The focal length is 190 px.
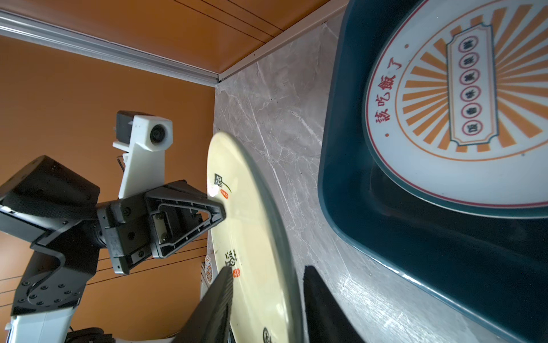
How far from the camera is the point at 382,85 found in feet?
0.671

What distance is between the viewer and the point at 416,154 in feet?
0.589

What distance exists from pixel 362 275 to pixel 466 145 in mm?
180

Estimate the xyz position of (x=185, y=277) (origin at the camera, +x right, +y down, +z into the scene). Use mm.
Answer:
(-342, 439, 807)

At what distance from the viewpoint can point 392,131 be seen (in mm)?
197

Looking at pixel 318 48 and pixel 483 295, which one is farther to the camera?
pixel 318 48

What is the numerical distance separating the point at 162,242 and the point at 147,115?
124 mm

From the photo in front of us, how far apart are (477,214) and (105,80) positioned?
0.834m

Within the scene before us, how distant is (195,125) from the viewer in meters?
0.733

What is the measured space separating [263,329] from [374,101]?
220 millimetres

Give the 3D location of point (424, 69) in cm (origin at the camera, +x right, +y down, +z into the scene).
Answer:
(14.7, -8.4, 17.9)

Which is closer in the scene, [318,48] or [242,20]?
[318,48]

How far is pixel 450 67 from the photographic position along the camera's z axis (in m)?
0.164

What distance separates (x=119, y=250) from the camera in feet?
0.575

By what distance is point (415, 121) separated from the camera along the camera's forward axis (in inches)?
7.21

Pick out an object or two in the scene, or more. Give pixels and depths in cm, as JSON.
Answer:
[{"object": "orange sunburst", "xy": [423, 95], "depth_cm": 17.9}]

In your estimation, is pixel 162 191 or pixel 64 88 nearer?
pixel 162 191

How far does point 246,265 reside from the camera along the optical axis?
0.506ft
